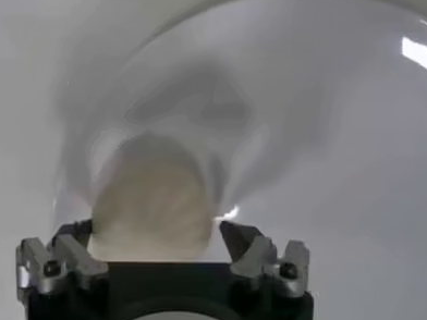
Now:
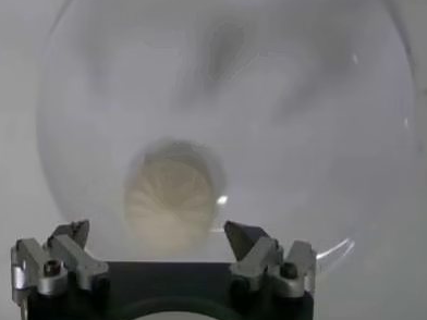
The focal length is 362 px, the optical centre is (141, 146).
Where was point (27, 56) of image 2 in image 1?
[37, 164]
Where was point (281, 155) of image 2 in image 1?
[381, 268]
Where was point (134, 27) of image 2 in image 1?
[172, 121]
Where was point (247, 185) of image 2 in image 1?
[339, 311]
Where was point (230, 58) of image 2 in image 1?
[299, 149]
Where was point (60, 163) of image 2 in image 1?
hidden
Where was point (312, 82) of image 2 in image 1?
[412, 171]
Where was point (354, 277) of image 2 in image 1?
out of view
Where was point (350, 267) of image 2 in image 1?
out of view
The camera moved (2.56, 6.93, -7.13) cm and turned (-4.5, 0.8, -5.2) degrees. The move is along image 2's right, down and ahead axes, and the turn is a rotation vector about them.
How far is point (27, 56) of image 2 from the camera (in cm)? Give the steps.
Match in image 1: (37, 164)
Lens distortion: small
With the camera's turn undone = (37, 164) rotated by (4.5, -0.8, 5.2) degrees = (32, 126)
Disparity in y = 126 - 56 = 70 px
Pixels from centre = 126 - 146 = -20 px
Depth = (focal length · move down - pixels from centre · move ahead) / disparity = (362 · 6.93 - (-20) · (-7.13)) / 70 = (2508.66 - 142.6) / 70 = 2366.06 / 70 = 33.8 cm
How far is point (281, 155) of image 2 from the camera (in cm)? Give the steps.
Match in image 1: (381, 268)
Lens distortion: small
With the camera's turn undone = (381, 268) rotated by (4.5, -0.8, 5.2) degrees = (358, 256)
Disparity in y = 256 - 155 = 101 px
Pixels from centre = 256 - 146 = 110 px
Depth = (focal length · move down - pixels from centre · move ahead) / disparity = (362 · 6.93 - 110 · (-7.13)) / 101 = (2508.66 - (-784.3)) / 101 = 3292.96 / 101 = 32.6 cm
